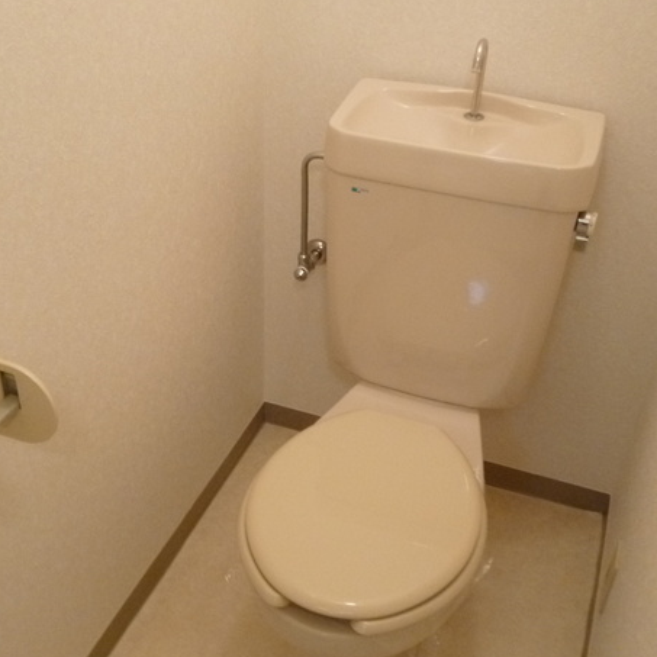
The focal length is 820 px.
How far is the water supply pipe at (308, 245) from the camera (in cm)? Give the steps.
Edge pixels: (316, 152), (308, 277)
True size ≈ 24.3 cm
Size in pixels = sqrt((316 - 308)^2 + (277 - 152)^2) = 125 px
Distance = focal length * true size / size in pixels = 820 * 24.3 / 125 = 159.4 cm
